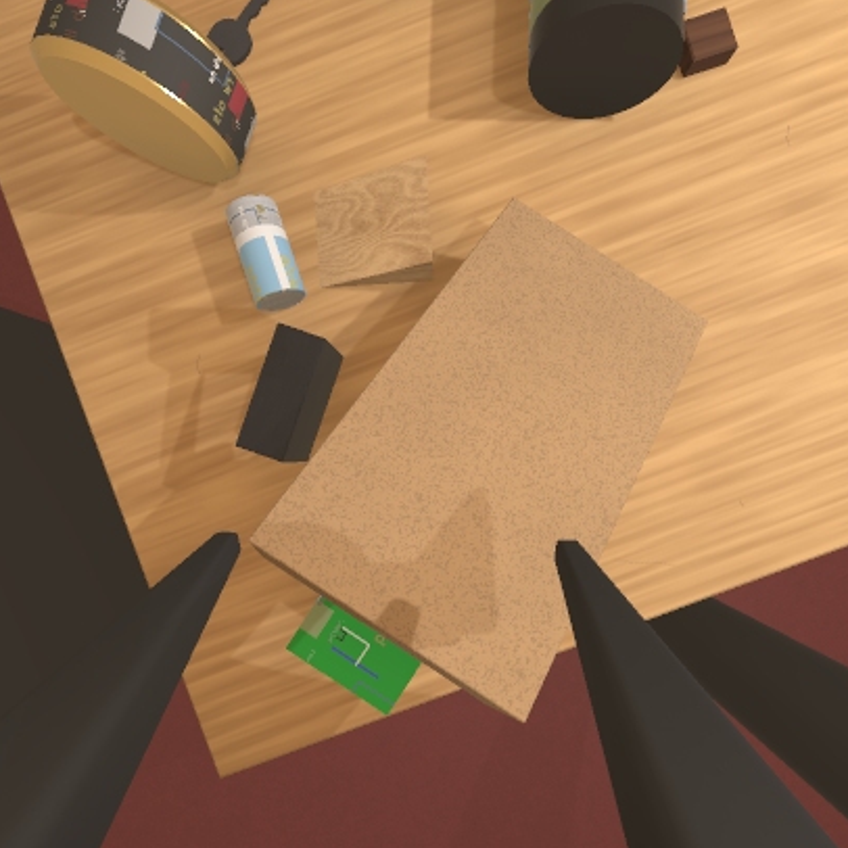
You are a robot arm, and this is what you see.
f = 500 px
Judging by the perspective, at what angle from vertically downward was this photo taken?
4 deg
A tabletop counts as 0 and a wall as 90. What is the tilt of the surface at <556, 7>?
52 deg
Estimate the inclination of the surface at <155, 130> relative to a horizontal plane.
90 deg
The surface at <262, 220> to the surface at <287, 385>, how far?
3.5 in
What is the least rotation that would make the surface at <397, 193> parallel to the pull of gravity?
67 deg
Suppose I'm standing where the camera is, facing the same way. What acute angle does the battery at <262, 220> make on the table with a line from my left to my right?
71 deg
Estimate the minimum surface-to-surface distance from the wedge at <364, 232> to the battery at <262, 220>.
0.4 in
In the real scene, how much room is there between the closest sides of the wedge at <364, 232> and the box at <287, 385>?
1.2 in
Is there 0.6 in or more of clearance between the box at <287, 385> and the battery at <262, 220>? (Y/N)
Y
